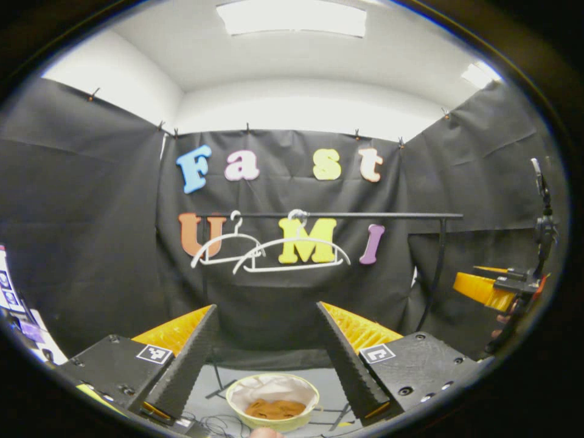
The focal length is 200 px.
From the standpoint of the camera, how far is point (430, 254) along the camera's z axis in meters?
0.93

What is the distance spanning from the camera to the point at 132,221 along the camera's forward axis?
847 millimetres

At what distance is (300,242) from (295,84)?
6.940 ft

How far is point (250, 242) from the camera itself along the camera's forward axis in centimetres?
105.0

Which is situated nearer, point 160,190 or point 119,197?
point 119,197

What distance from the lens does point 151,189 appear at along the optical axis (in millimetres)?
1008

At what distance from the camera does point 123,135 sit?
2.412 feet

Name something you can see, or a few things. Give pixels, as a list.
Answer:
- grey floor (331, 382)
- dark stand (544, 225)
- round laundry hamper (230, 401)
- black rail (367, 215)
- brown garment (275, 408)

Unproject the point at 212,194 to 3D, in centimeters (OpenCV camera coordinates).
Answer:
(-47.2, -16.6, 107.8)

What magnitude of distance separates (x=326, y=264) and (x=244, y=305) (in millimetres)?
554

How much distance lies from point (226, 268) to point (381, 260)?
2.979 feet

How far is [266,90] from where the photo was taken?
70.52 inches

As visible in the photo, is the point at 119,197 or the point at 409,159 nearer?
the point at 119,197

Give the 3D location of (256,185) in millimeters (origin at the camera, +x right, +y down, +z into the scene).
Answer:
(-202, -218, 1092)

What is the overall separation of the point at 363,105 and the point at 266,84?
45.43 inches

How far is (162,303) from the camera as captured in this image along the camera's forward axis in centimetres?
94.6

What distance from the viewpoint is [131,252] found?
0.81m
